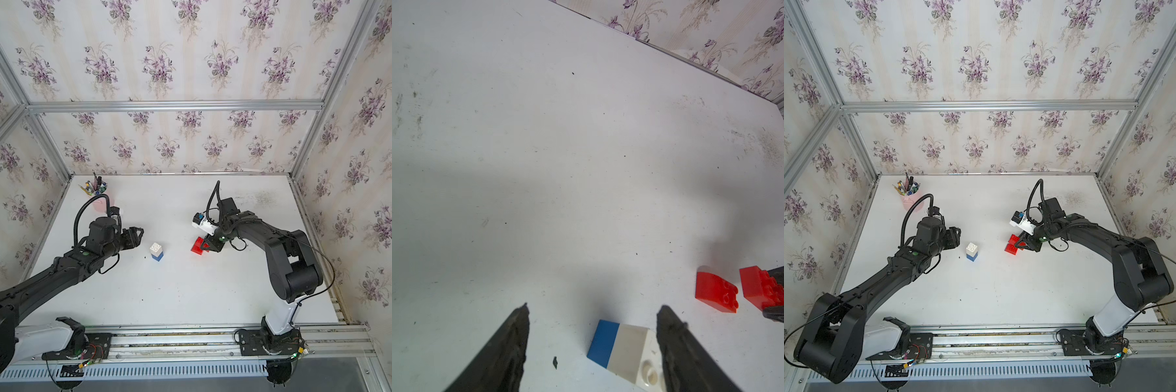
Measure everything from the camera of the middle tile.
Input: How far must I push the gripper forward so the fingertips line up with the long red brick at (756, 286), in centimetres? A rough figure will do.
Output: Around 12 cm.
Input: You're trying to reach the long red brick at (756, 286). Move left or right?
Output: Right.
